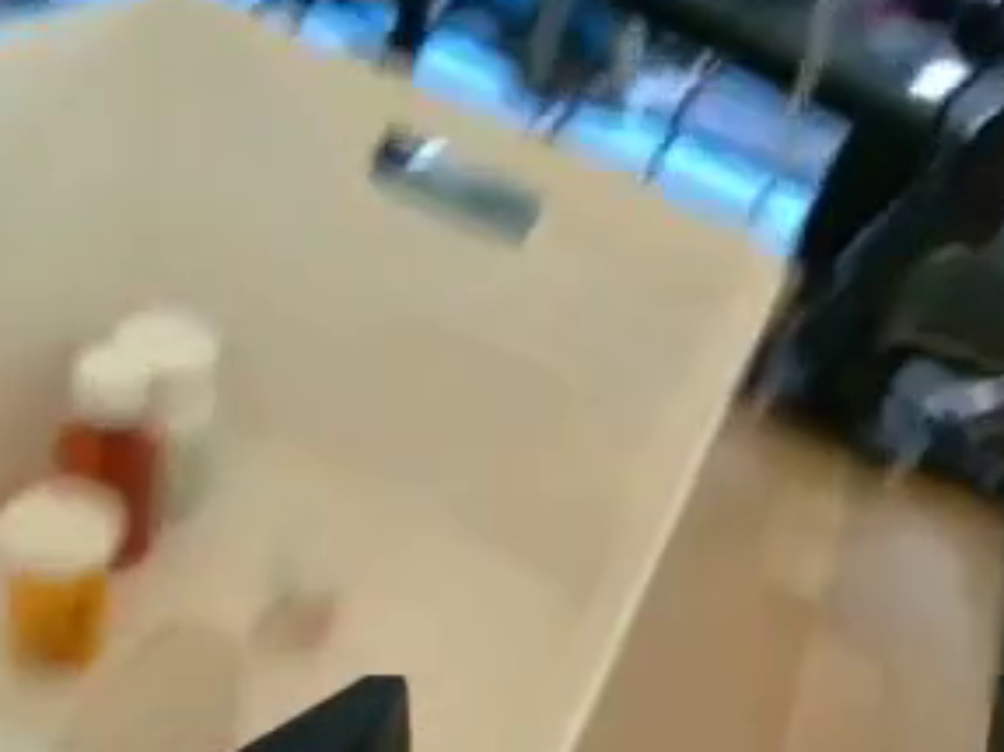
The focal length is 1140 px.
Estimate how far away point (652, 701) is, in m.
0.565
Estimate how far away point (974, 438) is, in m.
0.804
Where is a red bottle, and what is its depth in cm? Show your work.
Pixel: (113, 445)
Opposite edges: (57, 458), (159, 458)
Apparent size = 159 - 57 = 102 px
Physical size ~ 4.3 cm
Depth = focal length * physical size / apparent size = 1140 * 4.3 / 102 = 48.1 cm
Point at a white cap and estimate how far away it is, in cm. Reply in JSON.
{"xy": [57, 526], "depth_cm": 44.7}
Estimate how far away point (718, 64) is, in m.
1.061
